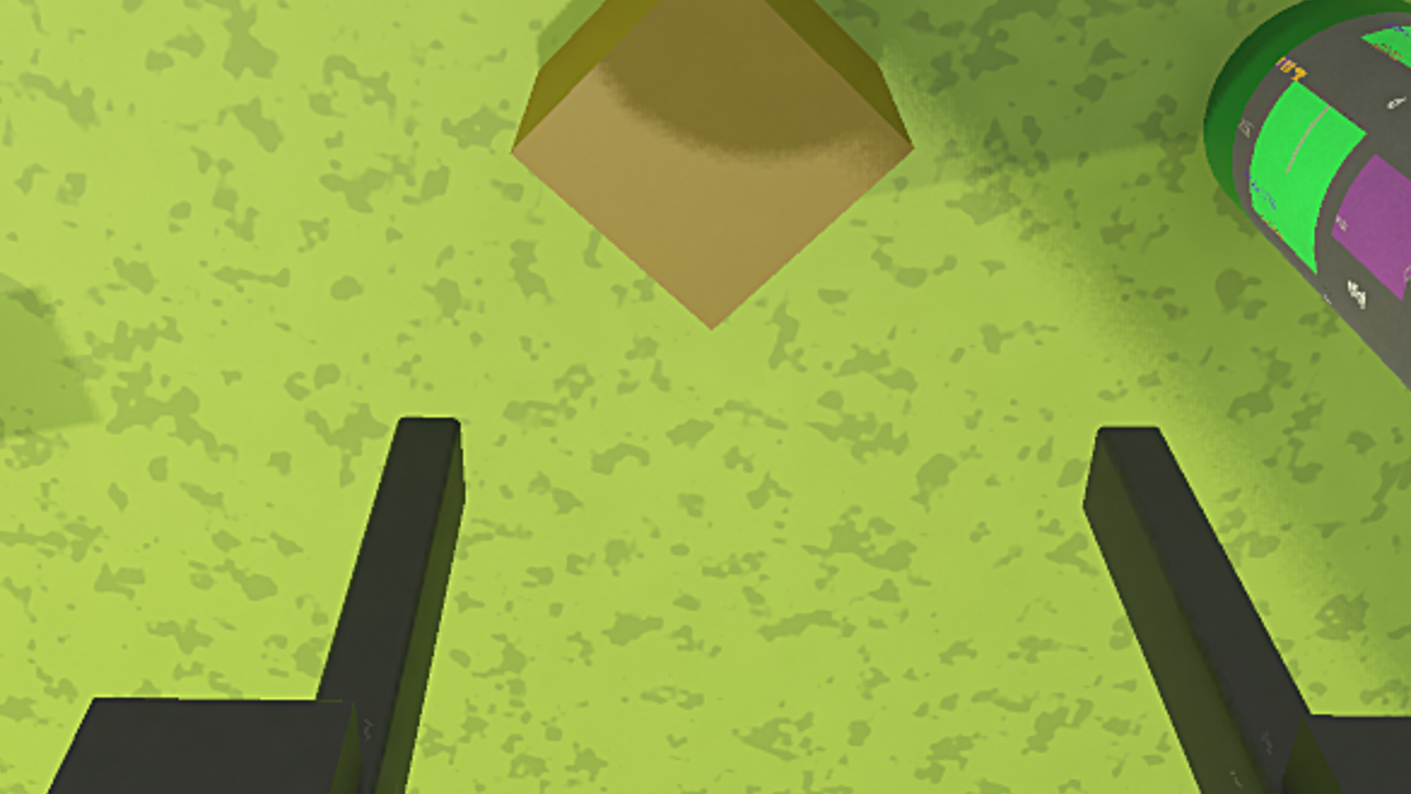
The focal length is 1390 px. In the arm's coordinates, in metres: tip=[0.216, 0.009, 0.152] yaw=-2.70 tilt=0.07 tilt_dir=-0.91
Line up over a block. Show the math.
Block: at (710, 117)
Spot straight below the gripper: (739, 108)
Gap right in the image ~ -0.004 m
Gap up in the image ~ -0.002 m
Image right, in the arm's axes = (cos(yaw), sin(yaw)) = (cos(-2.70), sin(-2.70)) = (-0.904, -0.427)
Image up, in the arm's axes = (-sin(yaw), cos(yaw)) = (0.427, -0.904)
Move = gap right * image right + gap up * image up = -0.004 * (-0.904, -0.427) + (-0.002) * (0.427, -0.904) = (0.003, 0.004) m
Target = tip + move = (0.216, 0.009) + (0.003, 0.004) = (0.219, 0.013) m
Distance to move = sqrt(0.003**2 + 0.004**2) = 0.005 m
Already lined up (within 0.02 m)? 0.005 < 0.02, so yes
